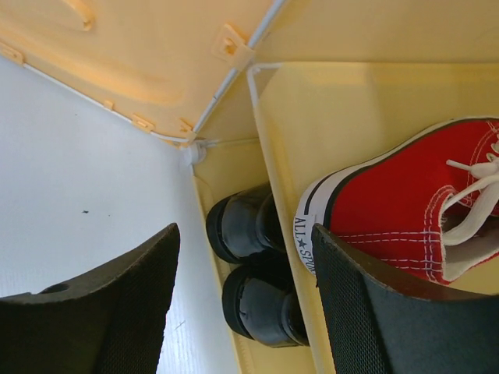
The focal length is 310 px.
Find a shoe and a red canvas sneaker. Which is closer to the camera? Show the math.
Shoe: at (243, 227), depth ≈ 25.6 cm
Red canvas sneaker: at (416, 206), depth ≈ 14.2 cm
Depths: 14.2 < 25.6
Closer to the camera: red canvas sneaker
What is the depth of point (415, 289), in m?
0.071
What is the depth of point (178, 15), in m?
0.164
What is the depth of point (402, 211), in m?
0.142
